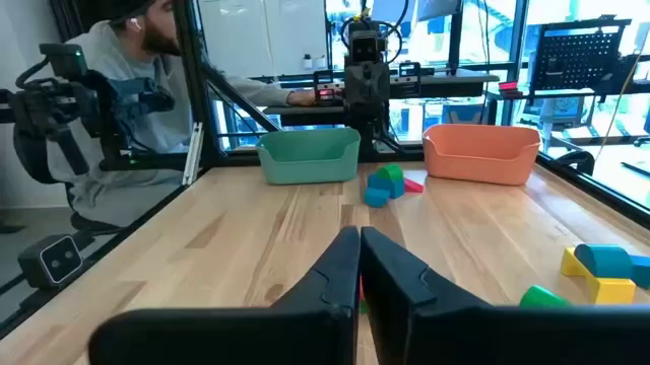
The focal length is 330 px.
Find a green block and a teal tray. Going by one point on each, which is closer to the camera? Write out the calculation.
Green block: pixel (391, 172), depth ~ 55.4 cm
Teal tray: pixel (308, 146), depth ~ 73.2 cm
Comparison: 55.4 < 73.2
Closer: green block
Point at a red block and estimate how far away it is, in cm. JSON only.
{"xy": [411, 187], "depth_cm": 58.9}
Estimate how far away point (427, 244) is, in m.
0.43
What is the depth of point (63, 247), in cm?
37.8
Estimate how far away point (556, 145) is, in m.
3.23
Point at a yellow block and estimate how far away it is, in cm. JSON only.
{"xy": [610, 290], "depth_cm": 30.0}
